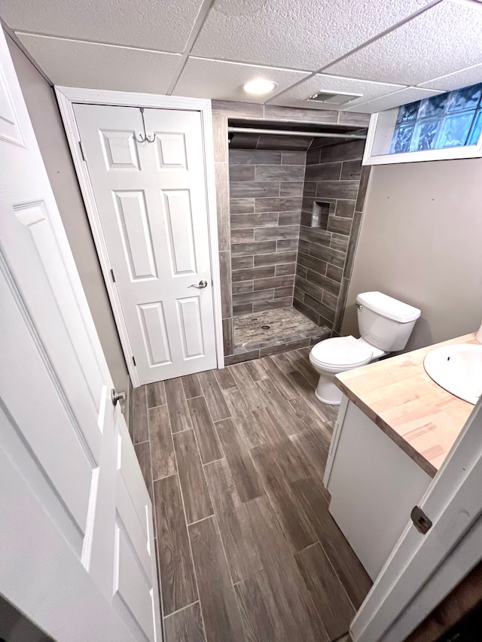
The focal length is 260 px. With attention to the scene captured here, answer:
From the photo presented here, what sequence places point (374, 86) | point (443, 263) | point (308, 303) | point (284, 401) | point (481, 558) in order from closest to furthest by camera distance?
point (481, 558), point (374, 86), point (443, 263), point (284, 401), point (308, 303)

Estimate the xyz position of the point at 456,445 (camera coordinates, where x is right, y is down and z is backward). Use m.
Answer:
(0.41, 0.23, -0.50)

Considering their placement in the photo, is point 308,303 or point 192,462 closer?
point 192,462

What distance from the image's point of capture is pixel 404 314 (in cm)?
183

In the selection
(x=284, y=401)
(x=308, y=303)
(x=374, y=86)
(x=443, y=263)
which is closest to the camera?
(x=374, y=86)

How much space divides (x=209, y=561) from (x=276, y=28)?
84.2 inches

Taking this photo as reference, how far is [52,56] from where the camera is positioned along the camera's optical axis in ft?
3.36

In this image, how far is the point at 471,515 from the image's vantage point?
0.48m

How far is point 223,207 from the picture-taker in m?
1.92

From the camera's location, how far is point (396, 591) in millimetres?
699

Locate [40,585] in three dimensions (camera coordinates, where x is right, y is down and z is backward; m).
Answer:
(-0.25, 0.34, -0.33)

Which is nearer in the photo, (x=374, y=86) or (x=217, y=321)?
(x=374, y=86)

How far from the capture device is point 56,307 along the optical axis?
57cm

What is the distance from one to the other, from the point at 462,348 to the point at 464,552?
1.07 metres

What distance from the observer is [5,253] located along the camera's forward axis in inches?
15.7

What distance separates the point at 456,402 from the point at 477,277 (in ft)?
3.25

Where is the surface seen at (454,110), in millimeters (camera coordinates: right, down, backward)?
(1283, -1267, -1586)

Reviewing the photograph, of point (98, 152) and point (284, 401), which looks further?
point (284, 401)

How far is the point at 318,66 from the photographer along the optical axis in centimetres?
115

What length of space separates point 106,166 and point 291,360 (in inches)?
83.0

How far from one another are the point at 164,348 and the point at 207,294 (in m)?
0.59

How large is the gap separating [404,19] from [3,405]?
142 centimetres

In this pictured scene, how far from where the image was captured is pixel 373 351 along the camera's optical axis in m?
2.00
